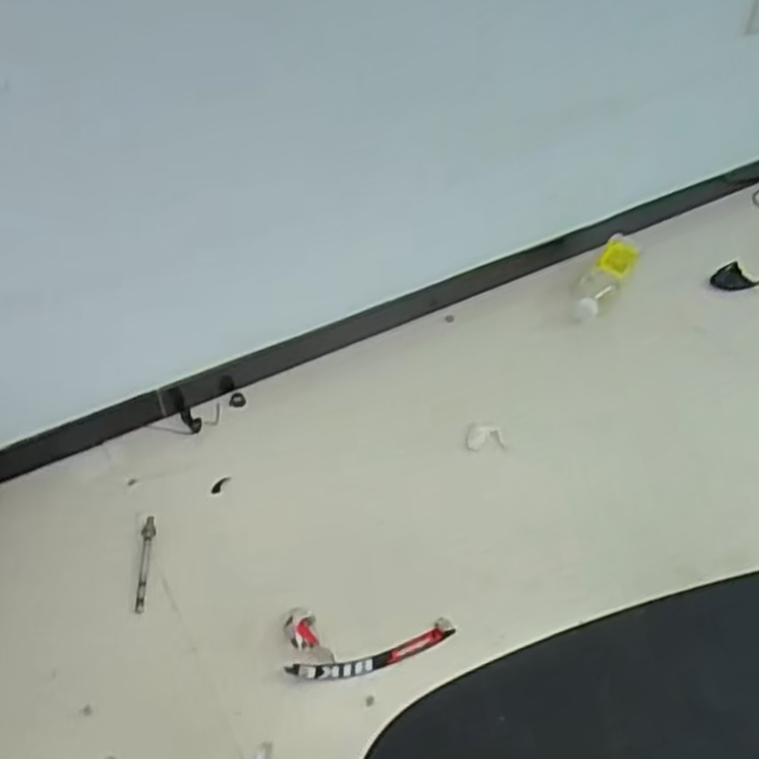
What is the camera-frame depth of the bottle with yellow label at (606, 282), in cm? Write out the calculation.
Opposite edges: (633, 240), (576, 319)
Real size across the view ≈ 14.2 cm
Apparent size = √((633 − 576)² + (319 − 240)²) = 97 px
Focal length ≈ 800 px
Depth = focal length × real size / apparent size = 800 × 14.2 / 97 = 117.1 cm
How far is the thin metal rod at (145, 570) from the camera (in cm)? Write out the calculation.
Opposite edges: (151, 515), (135, 612)
Real size across the view ≈ 10.6 cm
Apparent size = √((151 − 135)² + (612 − 515)²) = 98 px
Depth = focal length × real size / apparent size = 800 × 10.6 / 98 = 86.5 cm
